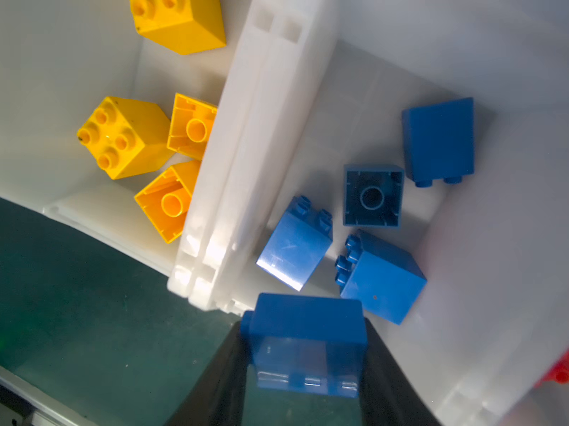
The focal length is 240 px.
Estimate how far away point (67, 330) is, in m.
0.24
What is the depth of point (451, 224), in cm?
14.7
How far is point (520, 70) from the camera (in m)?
0.10
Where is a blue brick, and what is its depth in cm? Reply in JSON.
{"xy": [437, 126], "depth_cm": 12.9}
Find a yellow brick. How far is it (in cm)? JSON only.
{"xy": [184, 24], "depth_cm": 11.6}
